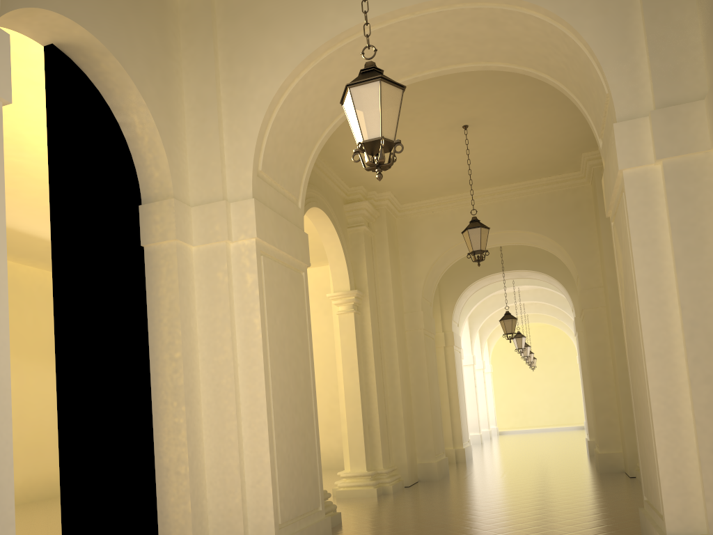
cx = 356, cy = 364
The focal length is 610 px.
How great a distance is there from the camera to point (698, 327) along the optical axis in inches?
197

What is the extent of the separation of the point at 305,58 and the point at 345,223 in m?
6.80

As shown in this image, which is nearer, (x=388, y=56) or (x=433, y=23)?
(x=433, y=23)

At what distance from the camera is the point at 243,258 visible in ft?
21.3

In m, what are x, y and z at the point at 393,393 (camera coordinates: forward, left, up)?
(13.62, -0.83, -0.63)

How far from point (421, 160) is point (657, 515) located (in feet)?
28.6

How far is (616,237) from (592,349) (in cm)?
750

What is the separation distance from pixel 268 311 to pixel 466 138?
6.22m

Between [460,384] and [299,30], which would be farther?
[460,384]

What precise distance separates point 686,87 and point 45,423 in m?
17.6

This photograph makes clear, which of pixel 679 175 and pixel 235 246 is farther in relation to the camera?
pixel 235 246

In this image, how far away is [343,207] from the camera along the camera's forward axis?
13.2 meters

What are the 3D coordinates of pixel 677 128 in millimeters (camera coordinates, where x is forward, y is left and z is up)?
(5109, -2686, 1979)

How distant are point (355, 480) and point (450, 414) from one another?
686 cm

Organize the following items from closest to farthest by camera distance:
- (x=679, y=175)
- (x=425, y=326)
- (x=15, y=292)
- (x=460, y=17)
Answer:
(x=679, y=175), (x=460, y=17), (x=425, y=326), (x=15, y=292)

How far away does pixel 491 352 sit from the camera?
34.9 m

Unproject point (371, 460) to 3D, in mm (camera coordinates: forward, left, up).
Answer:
(12895, -317, -2014)

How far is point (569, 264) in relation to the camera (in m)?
14.4

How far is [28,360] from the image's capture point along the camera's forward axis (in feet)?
56.6

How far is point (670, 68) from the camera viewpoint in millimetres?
5184

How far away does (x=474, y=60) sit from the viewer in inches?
277

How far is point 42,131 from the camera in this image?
10043mm

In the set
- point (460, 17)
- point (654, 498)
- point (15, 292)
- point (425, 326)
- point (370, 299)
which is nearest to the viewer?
point (654, 498)
